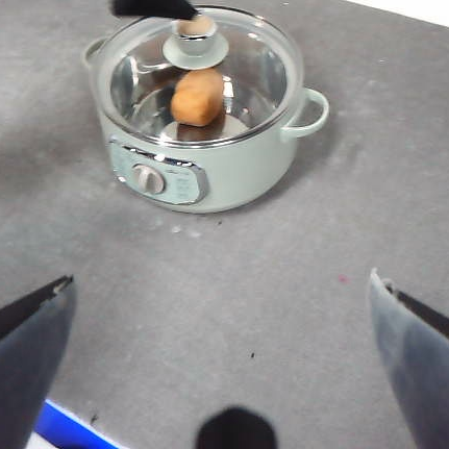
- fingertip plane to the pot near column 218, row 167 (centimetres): 36.6
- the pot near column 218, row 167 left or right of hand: left
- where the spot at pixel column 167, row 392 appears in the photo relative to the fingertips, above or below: below
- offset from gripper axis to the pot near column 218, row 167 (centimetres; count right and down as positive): (-1.3, 7.6)
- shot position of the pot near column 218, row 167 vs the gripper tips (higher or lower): higher
